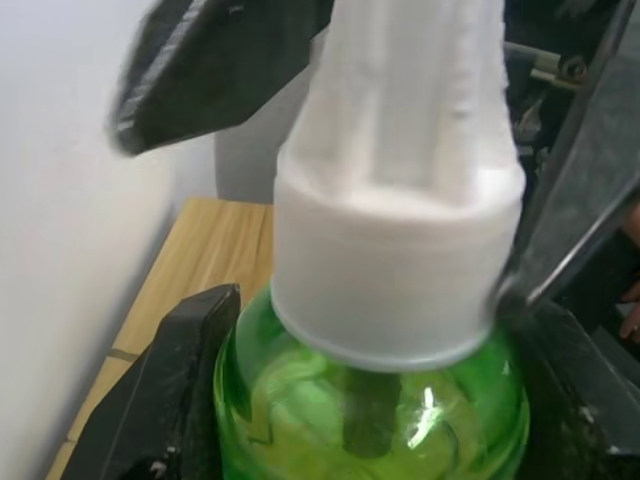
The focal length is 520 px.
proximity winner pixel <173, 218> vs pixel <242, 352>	pixel <242, 352>
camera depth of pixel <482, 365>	65 mm
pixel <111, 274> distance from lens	413 mm
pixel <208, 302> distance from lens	80 mm
